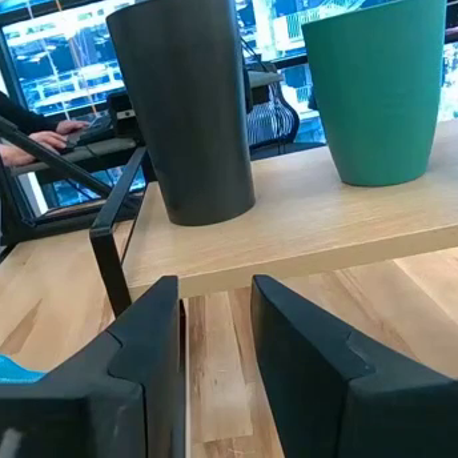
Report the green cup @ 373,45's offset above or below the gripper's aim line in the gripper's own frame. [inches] Up by 2.4 in
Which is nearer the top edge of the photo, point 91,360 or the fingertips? The fingertips
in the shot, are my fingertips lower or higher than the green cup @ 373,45 Lower
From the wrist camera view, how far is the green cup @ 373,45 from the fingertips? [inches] Roughly 7.3 in
